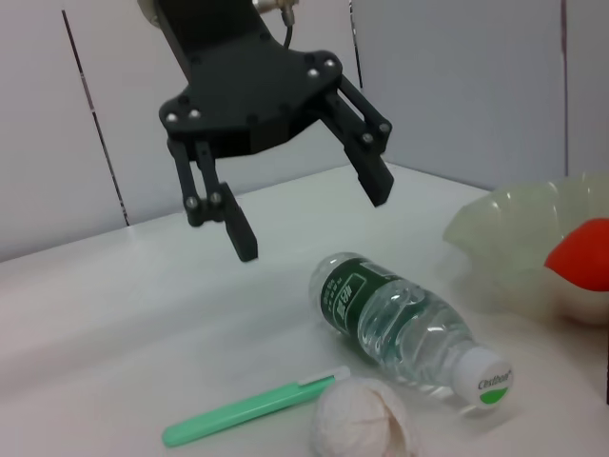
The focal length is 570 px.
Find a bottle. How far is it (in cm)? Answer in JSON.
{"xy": [401, 323], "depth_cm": 36.6}
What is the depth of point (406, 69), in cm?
80.0
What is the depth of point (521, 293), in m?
0.418
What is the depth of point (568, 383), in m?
0.362
